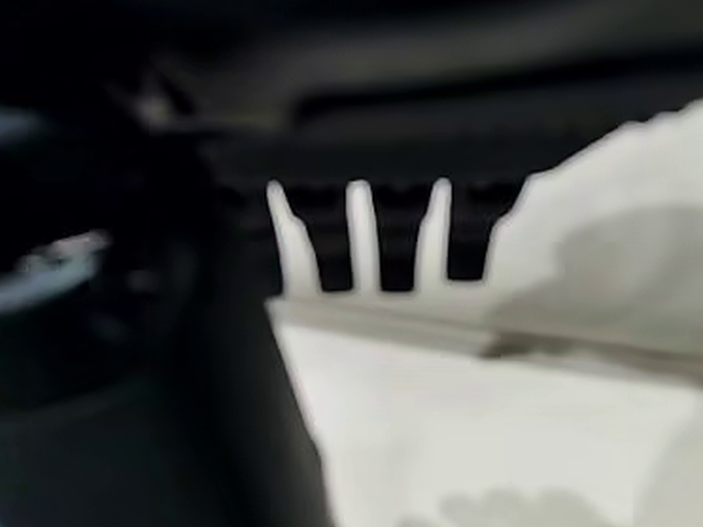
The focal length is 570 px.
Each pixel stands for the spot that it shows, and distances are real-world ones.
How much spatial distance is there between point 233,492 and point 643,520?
21.8cm

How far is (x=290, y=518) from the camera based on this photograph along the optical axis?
0.099 m

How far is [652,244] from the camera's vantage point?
0.728 ft

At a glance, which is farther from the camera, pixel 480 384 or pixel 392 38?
pixel 480 384

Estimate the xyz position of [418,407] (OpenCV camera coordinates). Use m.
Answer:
(0.041, 0.087, 0.336)

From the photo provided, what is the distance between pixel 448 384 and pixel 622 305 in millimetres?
119

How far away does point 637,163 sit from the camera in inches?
8.29

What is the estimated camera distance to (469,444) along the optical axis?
0.301m

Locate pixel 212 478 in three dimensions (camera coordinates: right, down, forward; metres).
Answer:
(-0.021, 0.032, 0.085)

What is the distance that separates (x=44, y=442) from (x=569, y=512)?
0.247 metres

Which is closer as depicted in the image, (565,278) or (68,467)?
(68,467)

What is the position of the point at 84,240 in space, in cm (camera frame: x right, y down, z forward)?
(-3.3, -0.3, 7.3)

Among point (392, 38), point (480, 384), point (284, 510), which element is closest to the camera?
point (392, 38)

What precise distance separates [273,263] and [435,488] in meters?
0.218

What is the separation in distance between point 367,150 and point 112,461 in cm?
5.2

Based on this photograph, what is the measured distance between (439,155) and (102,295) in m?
0.044

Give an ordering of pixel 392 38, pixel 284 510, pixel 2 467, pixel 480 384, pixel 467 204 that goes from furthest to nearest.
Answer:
pixel 480 384 > pixel 467 204 > pixel 284 510 > pixel 2 467 > pixel 392 38

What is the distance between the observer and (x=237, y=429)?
0.087 m

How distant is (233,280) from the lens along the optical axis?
0.276 ft

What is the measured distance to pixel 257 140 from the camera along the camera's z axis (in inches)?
2.68

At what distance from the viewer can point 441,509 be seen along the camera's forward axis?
29.2 centimetres

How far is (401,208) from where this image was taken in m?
0.136
